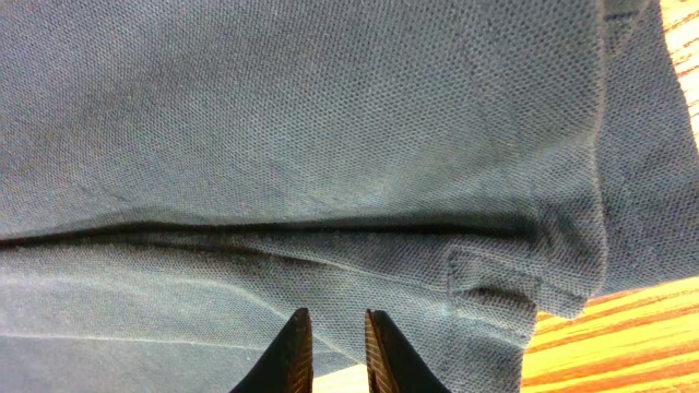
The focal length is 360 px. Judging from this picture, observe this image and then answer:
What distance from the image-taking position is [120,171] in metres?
0.127

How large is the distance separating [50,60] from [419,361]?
140 millimetres

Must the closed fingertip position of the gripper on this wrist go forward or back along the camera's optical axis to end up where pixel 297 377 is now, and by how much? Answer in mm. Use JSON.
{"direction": "back", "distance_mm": 27}

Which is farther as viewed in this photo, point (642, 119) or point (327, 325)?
point (327, 325)

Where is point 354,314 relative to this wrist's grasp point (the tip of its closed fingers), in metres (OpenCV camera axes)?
(0.003, 0.009, 0.036)

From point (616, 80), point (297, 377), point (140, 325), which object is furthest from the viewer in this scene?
point (140, 325)

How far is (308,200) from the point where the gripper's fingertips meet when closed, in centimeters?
4.4

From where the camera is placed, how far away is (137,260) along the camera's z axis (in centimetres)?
14.0

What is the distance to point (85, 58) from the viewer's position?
0.110 m

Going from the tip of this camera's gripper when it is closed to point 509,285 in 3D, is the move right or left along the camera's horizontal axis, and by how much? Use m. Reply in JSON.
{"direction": "right", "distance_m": 0.053}

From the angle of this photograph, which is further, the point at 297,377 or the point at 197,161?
the point at 197,161

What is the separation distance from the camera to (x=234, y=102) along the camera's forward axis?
0.107 m

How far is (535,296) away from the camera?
4.49 inches

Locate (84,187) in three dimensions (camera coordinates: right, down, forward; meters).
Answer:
(-0.099, -0.003, 0.133)

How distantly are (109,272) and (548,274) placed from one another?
166 mm

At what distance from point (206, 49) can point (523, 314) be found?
128 mm

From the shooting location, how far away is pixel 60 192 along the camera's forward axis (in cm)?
13.5

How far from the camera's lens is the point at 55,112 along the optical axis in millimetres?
121

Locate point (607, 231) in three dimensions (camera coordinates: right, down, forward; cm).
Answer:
(8.0, 1.1, 10.7)

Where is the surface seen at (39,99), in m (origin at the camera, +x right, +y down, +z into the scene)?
(-0.105, -0.033, 0.120)

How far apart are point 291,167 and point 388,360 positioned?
0.225ft

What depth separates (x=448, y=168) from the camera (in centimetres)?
10.8

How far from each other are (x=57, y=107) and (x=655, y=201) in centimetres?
19.2

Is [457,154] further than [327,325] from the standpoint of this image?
No

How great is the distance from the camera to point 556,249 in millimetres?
106

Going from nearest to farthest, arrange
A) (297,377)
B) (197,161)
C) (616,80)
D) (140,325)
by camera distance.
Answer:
(297,377), (616,80), (197,161), (140,325)

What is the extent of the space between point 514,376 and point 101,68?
173mm
